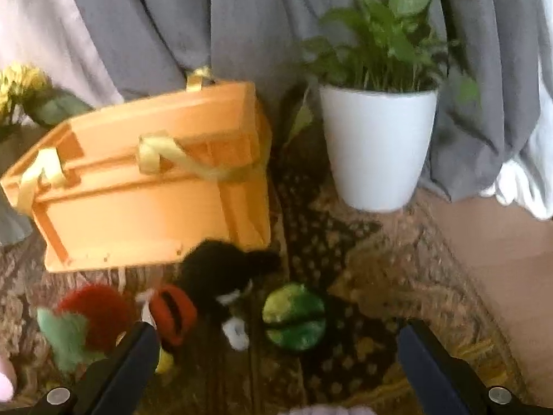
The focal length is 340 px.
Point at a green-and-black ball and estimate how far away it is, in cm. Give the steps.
Position in the image: (293, 314)
Edges: (294, 283), (294, 351)
Size in pixels = 351 - 283 = 68 px
Actual size ~ 5.2 cm
Distance = focal length * actual size / size in pixels = 340 * 5.2 / 68 = 26.0 cm
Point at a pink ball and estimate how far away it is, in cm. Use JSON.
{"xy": [2, 385], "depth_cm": 22.4}
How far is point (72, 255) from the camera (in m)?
0.372
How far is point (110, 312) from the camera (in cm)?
27.0
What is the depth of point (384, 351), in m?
0.268
